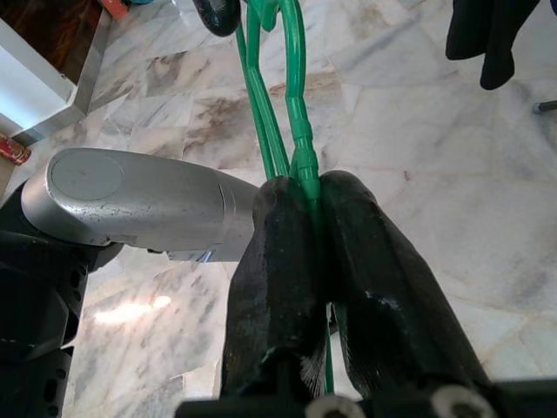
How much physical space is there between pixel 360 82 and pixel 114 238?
2.953 feet

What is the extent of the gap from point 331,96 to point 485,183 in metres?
0.465

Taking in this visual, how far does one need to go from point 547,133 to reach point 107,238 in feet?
3.215

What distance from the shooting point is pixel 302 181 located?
0.086 metres

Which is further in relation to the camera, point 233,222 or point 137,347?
point 137,347

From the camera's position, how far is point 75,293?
23.8cm

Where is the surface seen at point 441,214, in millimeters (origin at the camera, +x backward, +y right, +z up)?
(-823, 388, -23)

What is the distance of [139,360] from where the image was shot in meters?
0.908

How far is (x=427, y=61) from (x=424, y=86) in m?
0.086

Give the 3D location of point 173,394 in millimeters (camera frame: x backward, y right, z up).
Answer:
(-825, -248, -449)

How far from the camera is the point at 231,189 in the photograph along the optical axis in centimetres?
30.2

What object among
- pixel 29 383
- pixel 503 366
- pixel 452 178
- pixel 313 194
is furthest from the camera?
pixel 452 178

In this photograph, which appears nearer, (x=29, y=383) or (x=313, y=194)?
(x=313, y=194)

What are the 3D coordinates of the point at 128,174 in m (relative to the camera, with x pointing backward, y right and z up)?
(-0.258, -0.111, 0.022)

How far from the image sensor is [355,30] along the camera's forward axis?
1.120 metres

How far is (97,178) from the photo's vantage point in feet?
0.814

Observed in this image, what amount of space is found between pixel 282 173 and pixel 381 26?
1150 millimetres

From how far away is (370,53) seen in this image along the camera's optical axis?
103.4cm

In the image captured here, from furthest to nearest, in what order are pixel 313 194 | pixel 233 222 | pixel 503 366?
pixel 503 366
pixel 233 222
pixel 313 194

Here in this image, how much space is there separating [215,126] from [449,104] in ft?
2.360

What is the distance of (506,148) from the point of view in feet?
2.755

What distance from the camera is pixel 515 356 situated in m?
0.657

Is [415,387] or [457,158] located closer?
[415,387]
